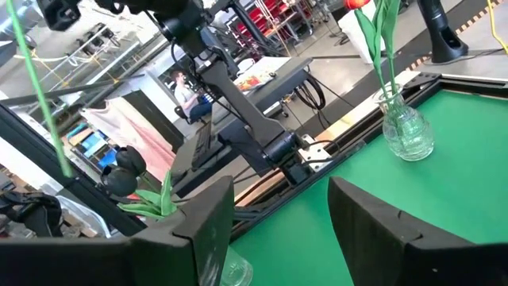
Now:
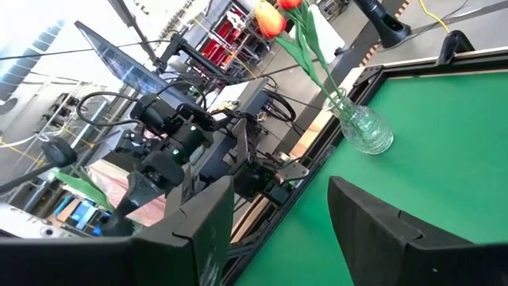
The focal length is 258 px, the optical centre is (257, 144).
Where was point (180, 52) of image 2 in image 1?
[229, 10]
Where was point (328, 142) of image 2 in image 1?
[361, 136]
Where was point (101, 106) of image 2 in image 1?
[133, 46]
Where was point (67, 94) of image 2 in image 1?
[103, 25]
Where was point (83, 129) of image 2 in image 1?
[111, 64]
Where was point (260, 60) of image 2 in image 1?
[299, 42]
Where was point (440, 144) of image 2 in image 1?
[485, 167]
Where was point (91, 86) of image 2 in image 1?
[128, 24]
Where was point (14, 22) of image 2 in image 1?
out of view
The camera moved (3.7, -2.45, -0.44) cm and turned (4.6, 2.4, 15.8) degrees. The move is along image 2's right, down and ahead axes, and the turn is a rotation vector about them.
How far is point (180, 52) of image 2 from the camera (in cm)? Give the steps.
In image 1: (229, 10)
Lens distortion: small
Without the rotation = (229, 10) rotated by (-4.6, -2.4, -15.8) degrees = (188, 48)
Disparity in x = 188 - 180 = 8 px, too small to triangulate
Estimated depth: about 131.2 cm
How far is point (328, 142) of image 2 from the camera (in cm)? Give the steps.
In image 1: (361, 136)
Lens distortion: small
Without the rotation = (361, 136) rotated by (-4.6, -2.4, -15.8) degrees = (345, 130)
Disparity in x = 345 - 328 = 17 px
Pixels from centre = 345 - 257 = 88 px
Depth = (focal length * move right - pixels from centre * move ahead) / disparity = (258 * 3.7 - 88 * (-0.44)) / 17 = (954.6 - (-38.72)) / 17 = 993.32 / 17 = 58.4 cm
